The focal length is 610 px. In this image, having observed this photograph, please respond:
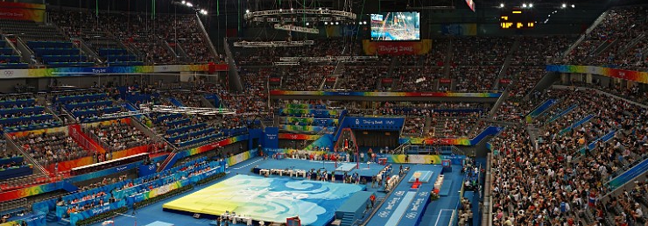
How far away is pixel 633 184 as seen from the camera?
23.8 meters

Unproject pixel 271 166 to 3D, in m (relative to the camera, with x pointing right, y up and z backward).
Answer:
(-4.10, -4.17, -47.01)

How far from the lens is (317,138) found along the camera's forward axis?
53.8 m

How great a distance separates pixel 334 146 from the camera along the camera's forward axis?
178 ft

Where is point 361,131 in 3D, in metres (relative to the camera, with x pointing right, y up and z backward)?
(3.59, -1.82, -58.83)

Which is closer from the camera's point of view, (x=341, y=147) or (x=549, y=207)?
(x=549, y=207)

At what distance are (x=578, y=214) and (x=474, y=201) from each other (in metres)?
12.7

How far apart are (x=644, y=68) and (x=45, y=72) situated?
1602 inches

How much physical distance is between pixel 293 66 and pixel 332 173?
26696 mm

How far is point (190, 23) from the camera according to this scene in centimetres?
6576

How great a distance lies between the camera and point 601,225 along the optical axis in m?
21.2

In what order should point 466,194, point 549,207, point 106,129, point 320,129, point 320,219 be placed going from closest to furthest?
point 549,207 < point 320,219 < point 466,194 < point 106,129 < point 320,129

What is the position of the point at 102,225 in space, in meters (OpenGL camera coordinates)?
(-11.17, -5.68, -30.51)

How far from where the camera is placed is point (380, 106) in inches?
2430

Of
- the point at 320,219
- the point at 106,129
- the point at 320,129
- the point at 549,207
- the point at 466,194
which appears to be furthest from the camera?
the point at 320,129

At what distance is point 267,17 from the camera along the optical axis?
98.6 feet

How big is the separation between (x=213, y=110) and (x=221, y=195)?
5274 millimetres

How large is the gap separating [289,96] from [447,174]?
77.3 ft

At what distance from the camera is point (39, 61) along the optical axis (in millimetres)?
46550

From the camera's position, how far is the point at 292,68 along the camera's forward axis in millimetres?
67587

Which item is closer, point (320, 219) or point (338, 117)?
point (320, 219)

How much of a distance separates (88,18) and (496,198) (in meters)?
42.1
